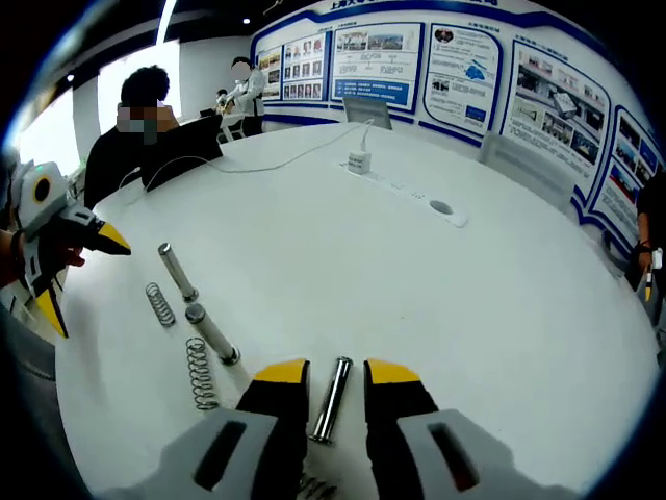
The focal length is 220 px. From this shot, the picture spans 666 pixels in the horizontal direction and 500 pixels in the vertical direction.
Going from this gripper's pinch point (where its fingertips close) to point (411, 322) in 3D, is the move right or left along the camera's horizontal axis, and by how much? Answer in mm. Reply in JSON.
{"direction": "right", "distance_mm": 55}

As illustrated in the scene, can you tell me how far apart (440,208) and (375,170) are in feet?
0.531

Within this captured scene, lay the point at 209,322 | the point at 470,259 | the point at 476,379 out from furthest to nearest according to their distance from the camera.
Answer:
the point at 470,259 → the point at 476,379 → the point at 209,322

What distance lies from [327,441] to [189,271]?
196 mm

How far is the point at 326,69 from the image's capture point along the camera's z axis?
2035mm

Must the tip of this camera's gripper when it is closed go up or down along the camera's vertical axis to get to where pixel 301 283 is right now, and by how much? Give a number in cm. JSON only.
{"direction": "up", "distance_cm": 3.9}

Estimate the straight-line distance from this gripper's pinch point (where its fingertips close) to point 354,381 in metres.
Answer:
0.021

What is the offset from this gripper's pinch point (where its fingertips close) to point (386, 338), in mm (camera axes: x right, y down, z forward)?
(33, -2, 27)

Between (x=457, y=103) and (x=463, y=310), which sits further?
(x=457, y=103)

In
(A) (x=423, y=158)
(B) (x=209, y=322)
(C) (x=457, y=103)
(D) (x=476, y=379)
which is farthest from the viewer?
(C) (x=457, y=103)

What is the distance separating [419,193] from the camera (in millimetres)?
345

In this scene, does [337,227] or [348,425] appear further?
[337,227]

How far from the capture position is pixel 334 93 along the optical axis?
2.192 meters

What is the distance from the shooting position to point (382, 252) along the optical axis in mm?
224

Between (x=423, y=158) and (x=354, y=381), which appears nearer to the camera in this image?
(x=354, y=381)

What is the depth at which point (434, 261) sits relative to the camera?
218 millimetres

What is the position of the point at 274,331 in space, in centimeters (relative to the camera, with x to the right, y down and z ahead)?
(-4.6, 5.5, 15.1)

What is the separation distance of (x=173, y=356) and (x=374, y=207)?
0.936 feet

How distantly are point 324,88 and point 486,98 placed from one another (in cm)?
200.8

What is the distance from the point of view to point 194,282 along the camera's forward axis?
178mm

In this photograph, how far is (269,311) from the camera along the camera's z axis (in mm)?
164

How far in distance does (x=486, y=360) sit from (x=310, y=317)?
150 mm

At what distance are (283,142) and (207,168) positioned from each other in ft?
0.812

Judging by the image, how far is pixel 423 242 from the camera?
0.795ft

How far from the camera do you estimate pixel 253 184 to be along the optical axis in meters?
0.336

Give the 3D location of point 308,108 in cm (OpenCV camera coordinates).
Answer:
(-41.0, -214.2, 262.0)

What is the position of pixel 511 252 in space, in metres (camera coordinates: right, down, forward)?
(0.252, -0.007, 0.244)
